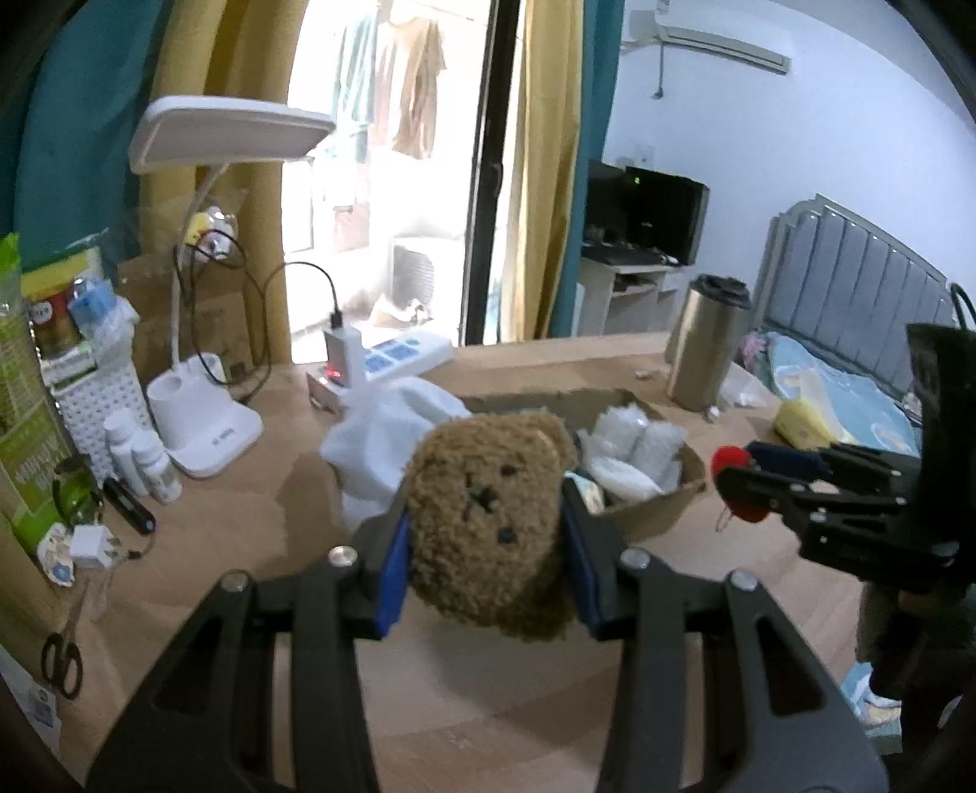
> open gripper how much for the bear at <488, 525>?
About 4.1 centimetres.
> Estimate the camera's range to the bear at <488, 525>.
9.2 centimetres from the camera.
